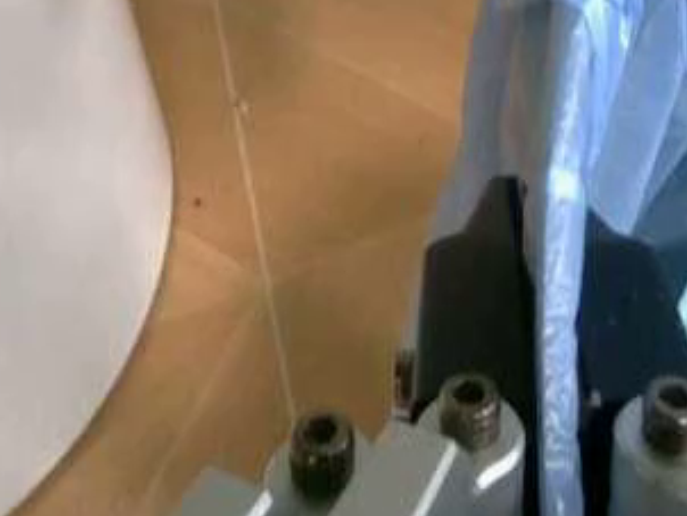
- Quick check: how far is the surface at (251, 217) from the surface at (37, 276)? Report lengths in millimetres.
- 163 mm
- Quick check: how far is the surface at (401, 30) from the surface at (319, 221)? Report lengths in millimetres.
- 135 mm
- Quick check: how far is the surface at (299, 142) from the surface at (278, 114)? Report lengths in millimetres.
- 23 mm
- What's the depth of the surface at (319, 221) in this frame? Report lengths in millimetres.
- The camera is 485 mm from the surface at (319, 221).
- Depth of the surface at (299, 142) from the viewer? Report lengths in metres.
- Maybe 0.51 m.
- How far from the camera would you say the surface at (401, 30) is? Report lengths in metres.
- It's about 0.54 m away.
